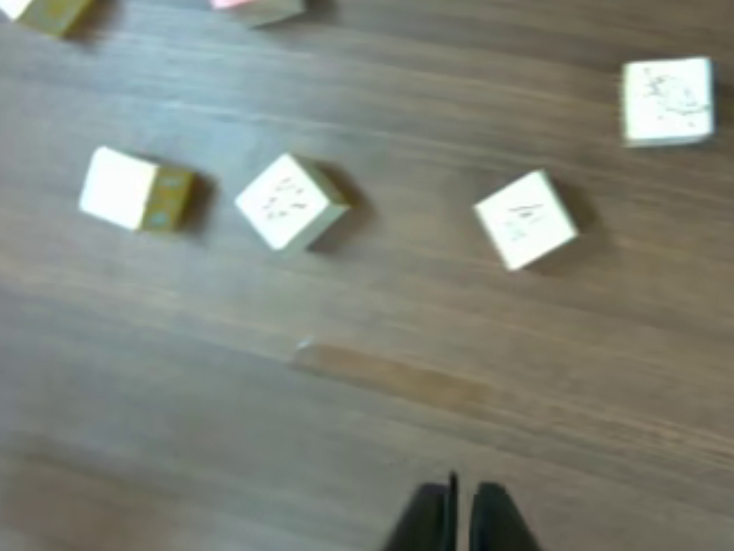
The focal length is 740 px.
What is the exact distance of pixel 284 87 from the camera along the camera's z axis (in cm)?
34.4

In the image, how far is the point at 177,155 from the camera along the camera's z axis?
1.171 feet

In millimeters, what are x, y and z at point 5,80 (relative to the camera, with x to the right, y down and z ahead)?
(-174, -95, 377)

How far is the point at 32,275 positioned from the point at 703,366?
315mm

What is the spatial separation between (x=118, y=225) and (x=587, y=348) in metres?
0.226

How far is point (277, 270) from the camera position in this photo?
0.347 meters

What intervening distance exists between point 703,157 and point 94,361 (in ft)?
0.972

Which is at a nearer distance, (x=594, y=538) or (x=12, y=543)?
(x=594, y=538)

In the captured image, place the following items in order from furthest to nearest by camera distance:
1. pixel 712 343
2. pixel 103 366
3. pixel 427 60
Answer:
pixel 103 366
pixel 427 60
pixel 712 343

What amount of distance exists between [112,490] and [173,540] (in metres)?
0.038

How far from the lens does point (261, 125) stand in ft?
1.137

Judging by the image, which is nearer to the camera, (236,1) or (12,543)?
(236,1)

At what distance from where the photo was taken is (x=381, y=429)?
1.102 ft

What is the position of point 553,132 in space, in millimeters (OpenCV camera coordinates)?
(82, -63, 314)

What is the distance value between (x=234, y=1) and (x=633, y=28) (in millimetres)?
173

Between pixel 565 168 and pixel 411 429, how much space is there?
135 mm

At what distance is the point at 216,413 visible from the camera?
1.169ft

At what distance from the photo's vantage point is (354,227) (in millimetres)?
337

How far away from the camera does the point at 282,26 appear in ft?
1.126

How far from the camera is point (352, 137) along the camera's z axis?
0.336m

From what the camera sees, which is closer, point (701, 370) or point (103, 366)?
point (701, 370)

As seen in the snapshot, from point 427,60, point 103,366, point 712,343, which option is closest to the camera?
point 712,343

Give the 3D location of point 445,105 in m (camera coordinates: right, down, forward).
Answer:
(0.035, -0.076, 0.326)
